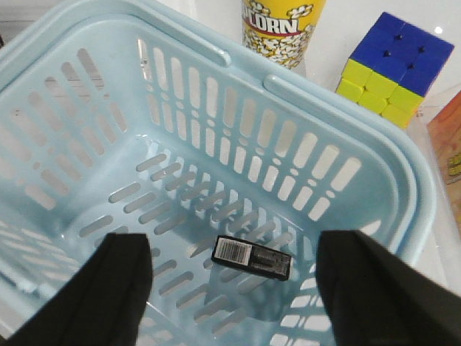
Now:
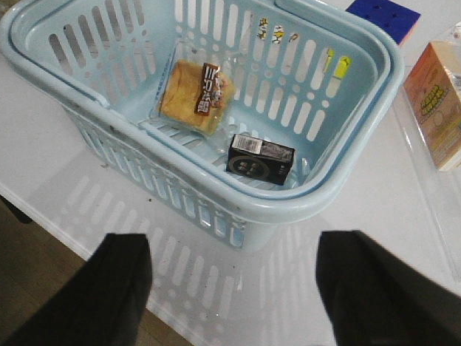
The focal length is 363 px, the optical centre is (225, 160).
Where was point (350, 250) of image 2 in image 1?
on the gripper
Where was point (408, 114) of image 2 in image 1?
[431, 166]
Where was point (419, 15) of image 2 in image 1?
[452, 47]
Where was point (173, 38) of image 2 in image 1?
[144, 96]
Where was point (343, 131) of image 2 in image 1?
hidden
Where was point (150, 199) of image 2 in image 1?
hidden
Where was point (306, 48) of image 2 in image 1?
[305, 139]
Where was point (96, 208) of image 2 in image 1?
hidden
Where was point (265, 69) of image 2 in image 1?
[256, 147]
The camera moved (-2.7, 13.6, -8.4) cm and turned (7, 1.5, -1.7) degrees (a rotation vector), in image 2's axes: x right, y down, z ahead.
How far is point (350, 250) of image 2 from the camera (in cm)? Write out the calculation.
Same point in image 1: it moves with the camera, so can't triangulate
Depth: about 9.8 cm
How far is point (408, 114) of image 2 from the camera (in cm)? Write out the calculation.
Same point in image 1: (431, 166)
Lens distortion: small
Corrected for the turn = (431, 166) rotated by (-7, -1.5, 1.7) degrees = (420, 216)
Disparity in y = 216 - 114 = 102 px
Pixels from centre = 216 - 160 = 56 px
Depth = (focal length * move down - pixels from centre * move ahead) / disparity = (363 * 13.6 - 56 * (-8.4)) / 102 = (4936.8 - (-470.4)) / 102 = 5407.2 / 102 = 53.0 cm
